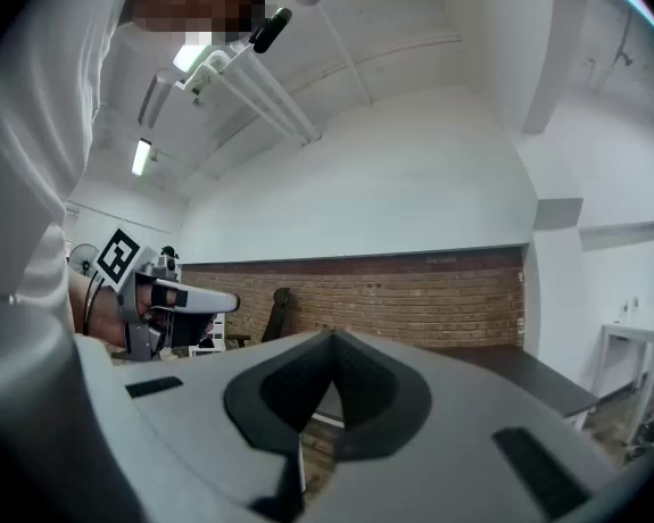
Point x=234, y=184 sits 96.8 inches from the camera.
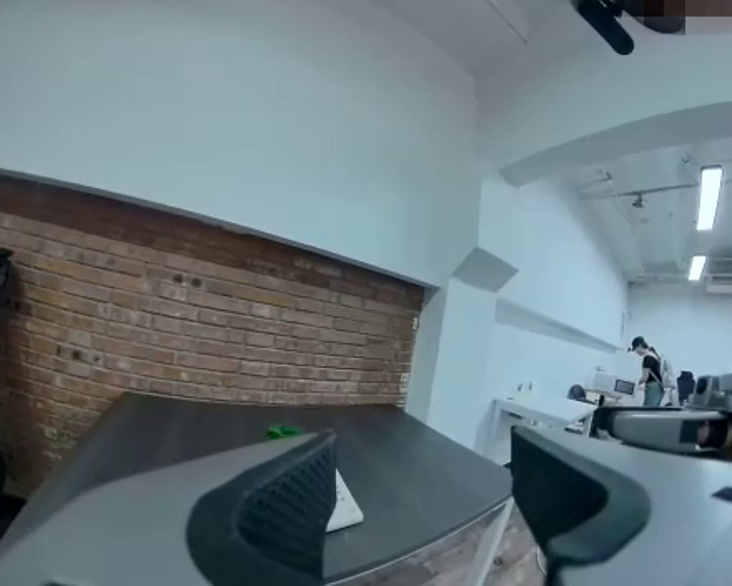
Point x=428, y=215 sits 48.4 inches from the camera.
